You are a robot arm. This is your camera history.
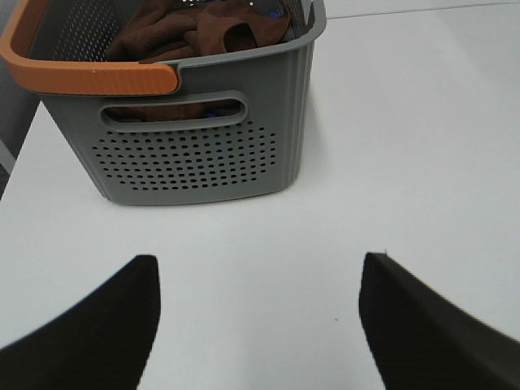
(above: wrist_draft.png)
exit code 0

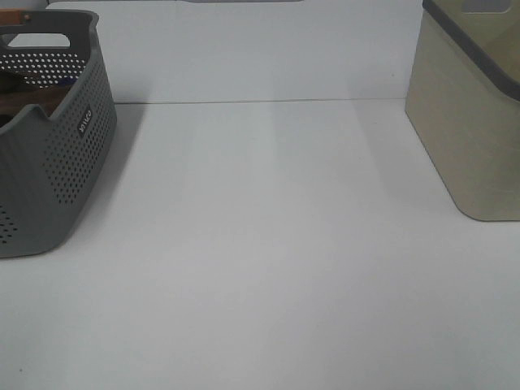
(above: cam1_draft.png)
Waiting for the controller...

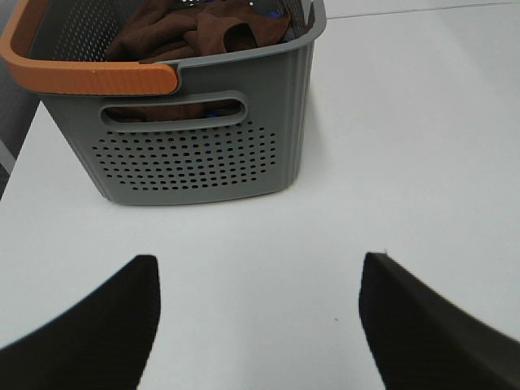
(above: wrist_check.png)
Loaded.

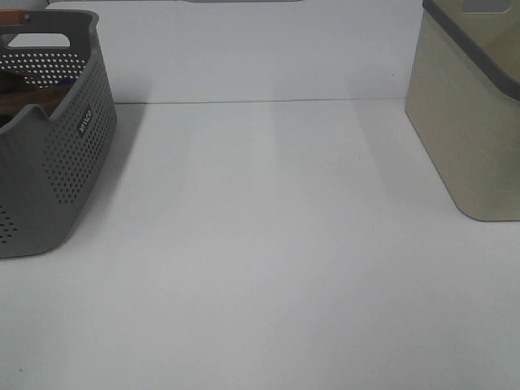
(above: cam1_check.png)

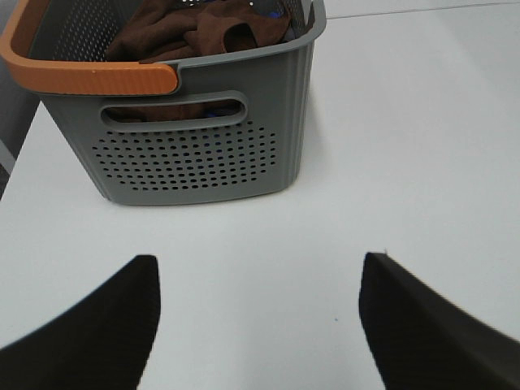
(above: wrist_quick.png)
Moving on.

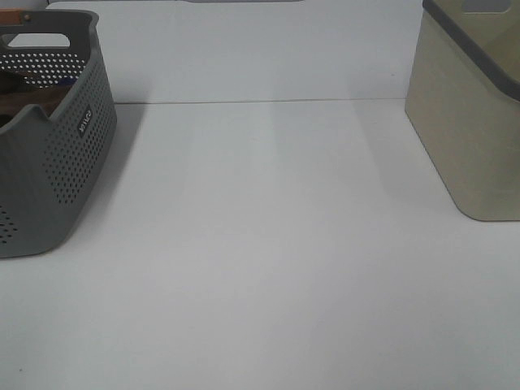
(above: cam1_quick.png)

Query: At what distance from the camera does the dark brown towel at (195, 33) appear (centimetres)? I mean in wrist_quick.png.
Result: 42
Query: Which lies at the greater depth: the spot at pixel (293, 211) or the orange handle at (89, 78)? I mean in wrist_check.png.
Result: spot at pixel (293, 211)
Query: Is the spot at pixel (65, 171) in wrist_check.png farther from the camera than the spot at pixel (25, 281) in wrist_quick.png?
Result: yes
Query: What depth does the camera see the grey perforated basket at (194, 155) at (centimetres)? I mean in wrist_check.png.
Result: 38
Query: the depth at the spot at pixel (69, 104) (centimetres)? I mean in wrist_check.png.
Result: 33
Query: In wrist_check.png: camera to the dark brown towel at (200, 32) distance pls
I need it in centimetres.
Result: 41
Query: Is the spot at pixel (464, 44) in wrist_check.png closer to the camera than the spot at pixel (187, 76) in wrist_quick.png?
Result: no
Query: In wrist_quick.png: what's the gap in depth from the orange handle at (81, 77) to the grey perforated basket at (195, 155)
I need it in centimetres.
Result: 8
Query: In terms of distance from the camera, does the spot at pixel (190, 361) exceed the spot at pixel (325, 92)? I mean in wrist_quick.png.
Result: no
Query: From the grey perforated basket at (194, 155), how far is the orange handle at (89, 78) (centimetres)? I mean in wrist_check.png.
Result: 12
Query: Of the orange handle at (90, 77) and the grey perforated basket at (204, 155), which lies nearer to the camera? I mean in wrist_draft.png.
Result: orange handle
